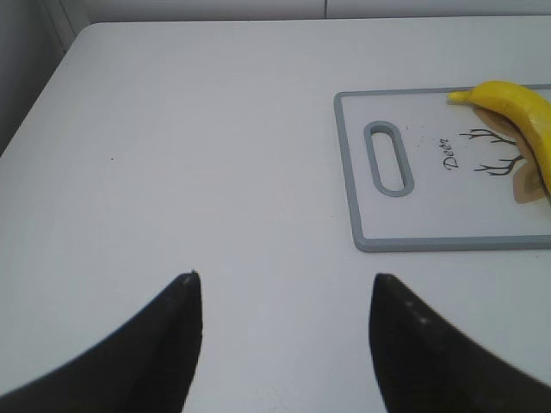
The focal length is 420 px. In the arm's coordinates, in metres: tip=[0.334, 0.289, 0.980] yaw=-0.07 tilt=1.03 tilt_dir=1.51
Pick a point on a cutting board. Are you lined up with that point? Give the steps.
Cutting board: pixel (435, 182)
Spot straight below the gripper: below the picture
Gap right in the picture ≈ 0.151 m
Gap up in the picture ≈ 0.229 m
Picture right, in the arm's axes = (cos(yaw), sin(yaw)) = (cos(-0.07), sin(-0.07)) = (0.998, -0.070)
Picture up, in the arm's axes = (-sin(yaw), cos(yaw)) = (0.070, 0.998)
Move = gap right × picture right + gap up × picture up = 0.151 × (0.998, -0.070) + 0.229 × (0.070, 0.998) = (0.167, 0.218) m
Target = tip + move = (0.334, 0.289) + (0.167, 0.218) = (0.501, 0.507) m
Distance to move = √(0.167² + 0.218²) = 0.275 m
Lined up (within 0.02 m)? 0.275 ≥ 0.02, so no
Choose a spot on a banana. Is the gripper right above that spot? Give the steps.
Banana: pixel (519, 103)
Spot straight below the gripper: below the picture
Gap right in the picture ≈ 0.250 m
Gap up in the picture ≈ 0.313 m
Picture right, in the arm's axes = (cos(yaw), sin(yaw)) = (cos(-0.07), sin(-0.07)) = (0.998, -0.070)
Picture up, in the arm's axes = (-sin(yaw), cos(yaw)) = (0.070, 0.998)
Move = gap right × picture right + gap up × picture up = 0.250 × (0.998, -0.070) + 0.313 × (0.070, 0.998) = (0.271, 0.295) m
Target = tip + move = (0.334, 0.289) + (0.271, 0.295) = (0.605, 0.584) m
Distance to move = √(0.271² + 0.295²) = 0.401 m
Lined up (within 0.02 m)? 0.401 ≥ 0.02, so no
